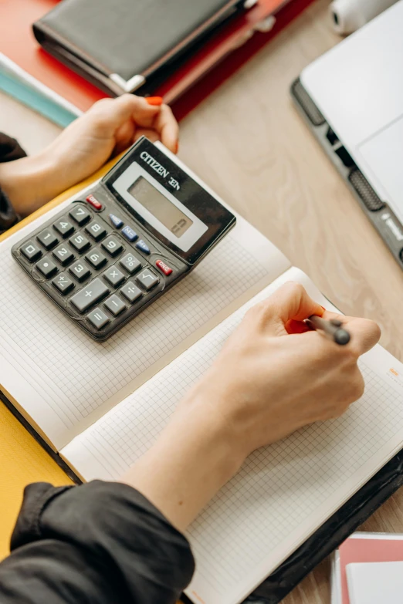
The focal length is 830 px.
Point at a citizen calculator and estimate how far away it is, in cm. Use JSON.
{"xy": [124, 241], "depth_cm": 57.1}
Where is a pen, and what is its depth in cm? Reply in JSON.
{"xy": [330, 328], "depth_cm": 50.2}
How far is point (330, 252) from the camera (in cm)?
63.8
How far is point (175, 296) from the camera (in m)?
0.576
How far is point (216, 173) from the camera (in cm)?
66.9
